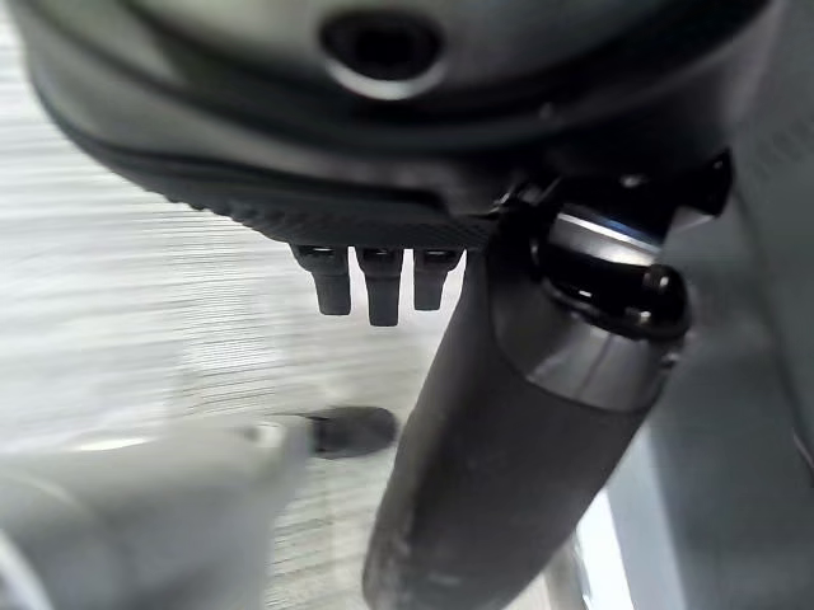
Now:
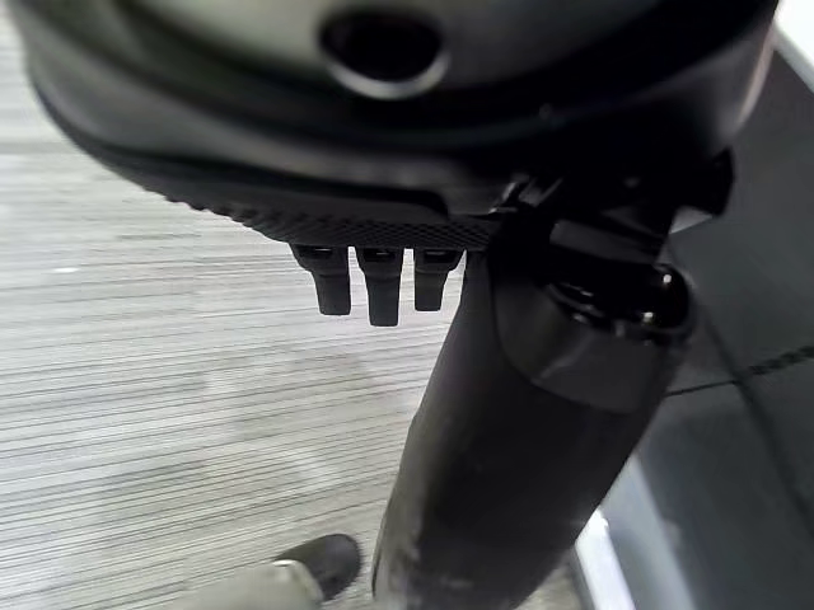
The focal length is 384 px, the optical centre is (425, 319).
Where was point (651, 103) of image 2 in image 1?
on the gripper
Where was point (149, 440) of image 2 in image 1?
hidden
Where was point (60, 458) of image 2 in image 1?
[86, 193]
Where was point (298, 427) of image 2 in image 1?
hidden
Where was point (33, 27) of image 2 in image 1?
on the gripper
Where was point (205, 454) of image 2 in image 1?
hidden
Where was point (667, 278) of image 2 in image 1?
on the gripper
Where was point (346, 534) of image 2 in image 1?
hidden
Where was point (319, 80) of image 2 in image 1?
on the gripper
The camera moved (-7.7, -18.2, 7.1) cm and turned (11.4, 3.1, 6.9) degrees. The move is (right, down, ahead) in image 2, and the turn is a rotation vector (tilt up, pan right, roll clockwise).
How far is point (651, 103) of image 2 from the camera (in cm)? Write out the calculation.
In image 1: it moves with the camera, so can't triangulate
Depth by eye ~ 4.8 cm
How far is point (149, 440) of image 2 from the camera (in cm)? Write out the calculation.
In image 1: hidden, so can't triangulate
Depth by eye ~ 49.9 cm
